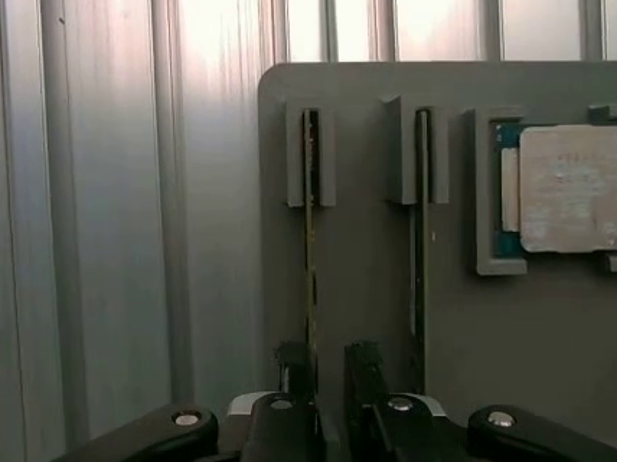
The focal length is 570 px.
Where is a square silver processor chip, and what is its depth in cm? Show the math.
Location: (575, 177)
Endpoints: (578, 125), (578, 252)
Size in the image = 252 - 125 = 127 px
Real size ≈ 4.3 cm
Depth = focal length * real size / size in the image = 570 * 4.3 / 127 = 19.3 cm
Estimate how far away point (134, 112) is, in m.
0.207
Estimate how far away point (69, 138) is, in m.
0.207
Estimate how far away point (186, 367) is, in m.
0.209
